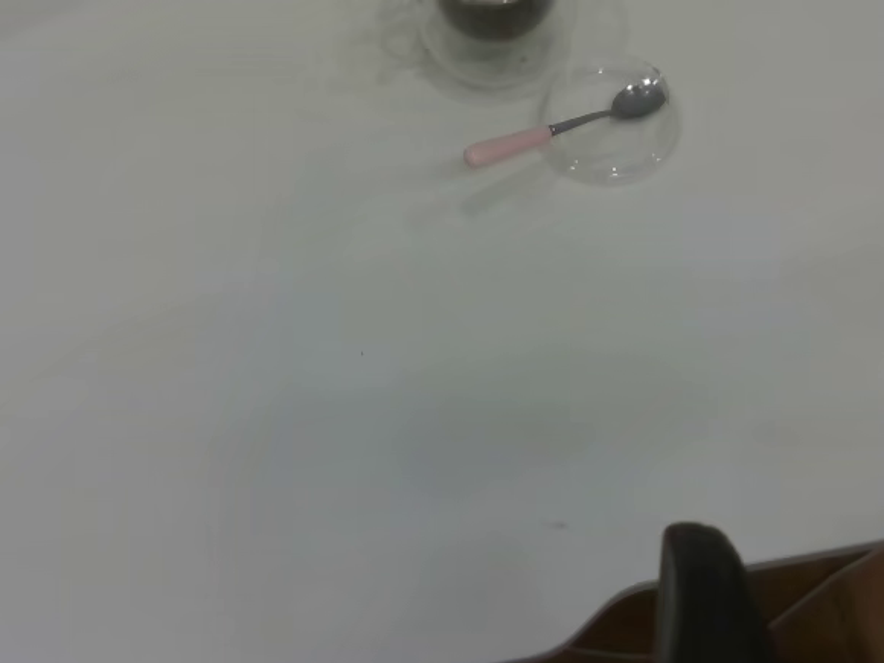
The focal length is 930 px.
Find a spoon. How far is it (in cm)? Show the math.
Pixel: (642, 98)
Edge pixels: (468, 165), (665, 90)
Size in the image = √((665 − 468)² + (165 − 90)²) = 211 px
Real size ≈ 13.2 cm
Depth = focal length × real size / size in the image = 930 × 13.2 / 211 = 58.2 cm
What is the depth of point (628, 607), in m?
0.524
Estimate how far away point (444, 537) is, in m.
0.481
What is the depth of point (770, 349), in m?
0.514
